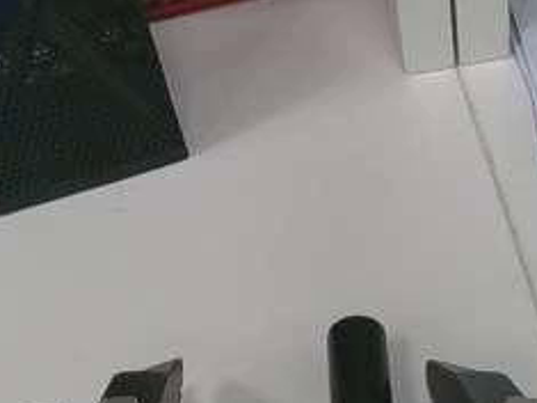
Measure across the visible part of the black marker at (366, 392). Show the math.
Real span ≈ 1.3 cm
Endpoints: (333, 395), (390, 390)
Span in pixels = √((390 − 333)² + (395 − 390)²) = 57 px
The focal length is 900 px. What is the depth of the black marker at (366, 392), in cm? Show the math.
Depth = focal length × real span ÷ span in pixels = 900 × 1.3 ÷ 57 = 20.5 cm
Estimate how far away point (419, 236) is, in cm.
26.5
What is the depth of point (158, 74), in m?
0.29
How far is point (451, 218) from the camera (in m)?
0.27
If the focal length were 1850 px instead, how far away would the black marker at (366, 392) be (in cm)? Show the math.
Depth = focal length × real span ÷ span in pixels = 1850 × 1.3 ÷ 57 = 42.2 cm
